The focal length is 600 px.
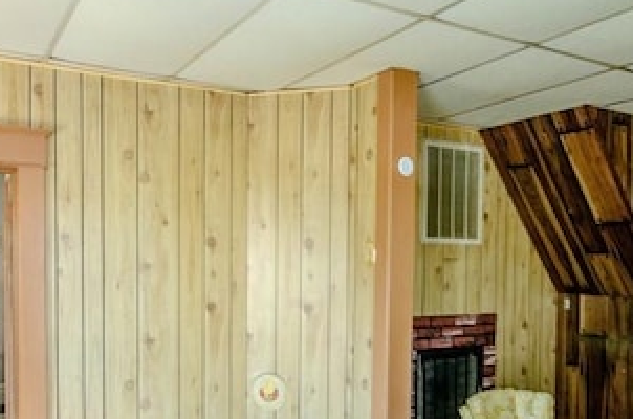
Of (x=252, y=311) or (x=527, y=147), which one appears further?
(x=527, y=147)

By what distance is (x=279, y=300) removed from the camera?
3389 millimetres

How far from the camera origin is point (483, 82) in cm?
330

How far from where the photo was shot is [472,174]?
4.41 meters

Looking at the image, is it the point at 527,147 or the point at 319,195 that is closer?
the point at 319,195

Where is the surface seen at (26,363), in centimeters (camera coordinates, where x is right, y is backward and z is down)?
(-140, -272, 74)

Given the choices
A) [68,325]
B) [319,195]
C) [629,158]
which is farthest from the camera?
[629,158]

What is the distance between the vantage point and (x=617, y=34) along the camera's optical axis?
264cm

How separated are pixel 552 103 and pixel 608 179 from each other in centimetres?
64

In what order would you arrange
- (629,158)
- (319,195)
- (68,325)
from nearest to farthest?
1. (68,325)
2. (319,195)
3. (629,158)

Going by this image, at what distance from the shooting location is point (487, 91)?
345 centimetres

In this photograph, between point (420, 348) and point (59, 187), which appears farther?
point (420, 348)

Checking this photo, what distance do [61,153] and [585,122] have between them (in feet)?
9.94

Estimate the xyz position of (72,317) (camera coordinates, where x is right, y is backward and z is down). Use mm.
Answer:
(-1227, -2866, 544)

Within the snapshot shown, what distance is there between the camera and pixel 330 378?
326cm

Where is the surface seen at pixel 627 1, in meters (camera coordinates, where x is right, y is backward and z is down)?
(1.08, -2.30, -0.71)

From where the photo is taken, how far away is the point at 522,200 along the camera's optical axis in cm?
451

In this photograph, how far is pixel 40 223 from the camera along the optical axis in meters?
2.80

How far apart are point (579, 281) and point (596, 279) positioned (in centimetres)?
15

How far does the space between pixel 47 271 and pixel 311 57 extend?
1.62m

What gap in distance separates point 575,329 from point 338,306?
233 cm

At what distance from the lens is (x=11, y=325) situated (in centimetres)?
278

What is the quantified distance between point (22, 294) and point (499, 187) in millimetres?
3323
